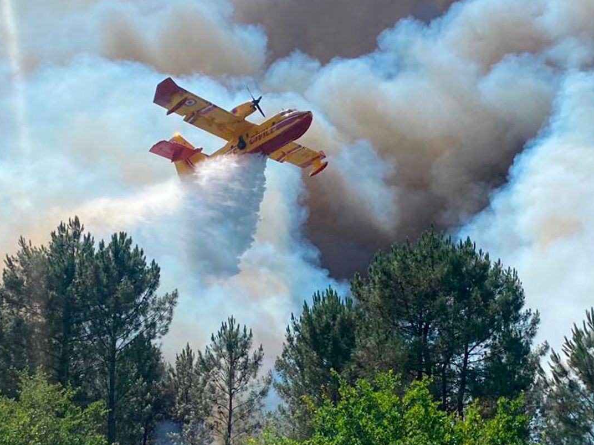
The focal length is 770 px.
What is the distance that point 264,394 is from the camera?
50.4 metres

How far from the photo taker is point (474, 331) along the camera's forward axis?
38.5m

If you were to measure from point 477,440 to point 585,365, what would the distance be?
19347 millimetres

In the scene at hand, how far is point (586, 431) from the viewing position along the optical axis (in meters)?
38.9

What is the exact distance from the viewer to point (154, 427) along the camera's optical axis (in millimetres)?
56299

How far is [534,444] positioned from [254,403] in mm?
29683

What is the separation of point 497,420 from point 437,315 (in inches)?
654

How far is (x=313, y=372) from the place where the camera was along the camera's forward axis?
44015 mm

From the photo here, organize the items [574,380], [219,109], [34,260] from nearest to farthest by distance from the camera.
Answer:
[574,380] < [34,260] < [219,109]

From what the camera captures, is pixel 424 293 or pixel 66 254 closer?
pixel 424 293

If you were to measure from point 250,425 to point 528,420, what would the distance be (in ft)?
64.7

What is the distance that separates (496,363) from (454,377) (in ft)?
7.37

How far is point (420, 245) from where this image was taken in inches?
1655

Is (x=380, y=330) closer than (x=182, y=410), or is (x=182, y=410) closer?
(x=380, y=330)

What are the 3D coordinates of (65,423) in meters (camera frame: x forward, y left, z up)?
(32.22, 9.70, -8.45)

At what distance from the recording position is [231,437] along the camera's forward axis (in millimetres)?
50968

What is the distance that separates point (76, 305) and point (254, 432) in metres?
14.6

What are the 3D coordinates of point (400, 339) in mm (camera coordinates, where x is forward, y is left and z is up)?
(38787, -5231, -5899)

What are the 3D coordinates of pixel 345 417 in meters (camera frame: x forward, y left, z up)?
(21.60, -1.37, -5.49)

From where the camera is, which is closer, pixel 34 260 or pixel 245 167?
pixel 34 260

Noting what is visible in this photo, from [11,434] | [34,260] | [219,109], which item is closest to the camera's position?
[11,434]

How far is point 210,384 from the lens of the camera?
50.6 m

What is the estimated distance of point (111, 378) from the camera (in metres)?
46.4
